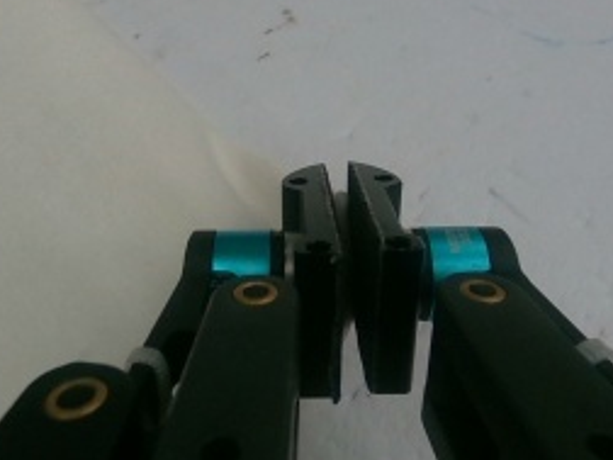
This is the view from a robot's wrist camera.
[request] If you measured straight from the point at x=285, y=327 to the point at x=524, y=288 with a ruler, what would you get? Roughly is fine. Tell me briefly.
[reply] About 4 cm.
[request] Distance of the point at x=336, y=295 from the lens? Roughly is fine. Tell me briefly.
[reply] Around 8 cm.
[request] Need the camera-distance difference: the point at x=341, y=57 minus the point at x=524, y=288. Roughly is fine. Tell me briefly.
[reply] Approximately 9 cm.
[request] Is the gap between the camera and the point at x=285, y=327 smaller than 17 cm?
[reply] Yes.
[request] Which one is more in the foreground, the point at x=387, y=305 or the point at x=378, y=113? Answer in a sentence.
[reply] The point at x=387, y=305 is nearer.
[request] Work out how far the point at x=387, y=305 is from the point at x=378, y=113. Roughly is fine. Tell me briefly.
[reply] Just about 9 cm.
